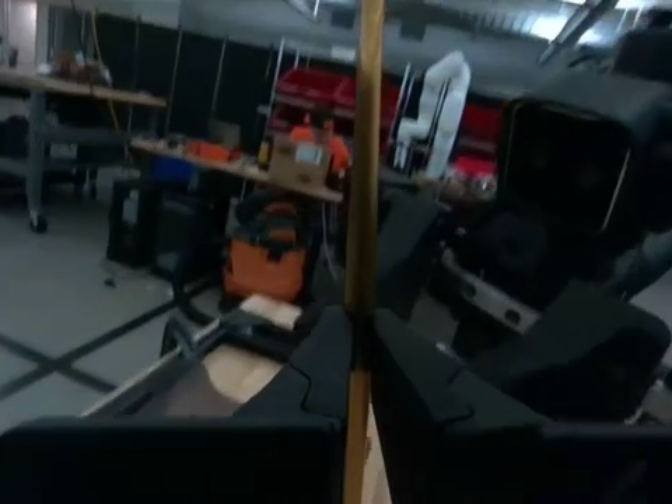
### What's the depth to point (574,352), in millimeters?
approximately 131 mm

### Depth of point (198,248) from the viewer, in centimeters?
approximately 282.4 cm

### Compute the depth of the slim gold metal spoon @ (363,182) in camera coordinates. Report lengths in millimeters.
approximately 91 mm

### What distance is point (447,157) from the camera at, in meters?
approximately 2.441 m

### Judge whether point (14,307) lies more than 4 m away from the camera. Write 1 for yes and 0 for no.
0

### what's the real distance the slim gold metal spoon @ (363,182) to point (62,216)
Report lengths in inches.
approximately 156.9 in

